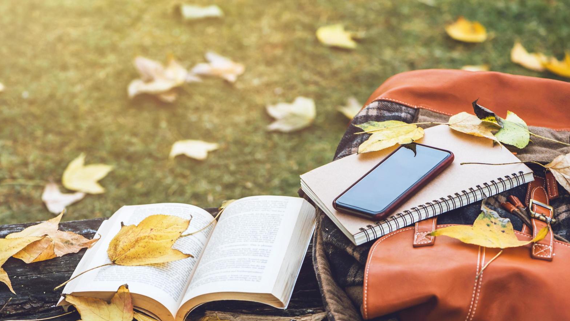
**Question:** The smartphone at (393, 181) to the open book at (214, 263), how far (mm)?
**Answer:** approx 180 mm

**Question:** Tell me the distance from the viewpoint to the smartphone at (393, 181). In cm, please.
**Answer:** About 57.6 cm from the camera.

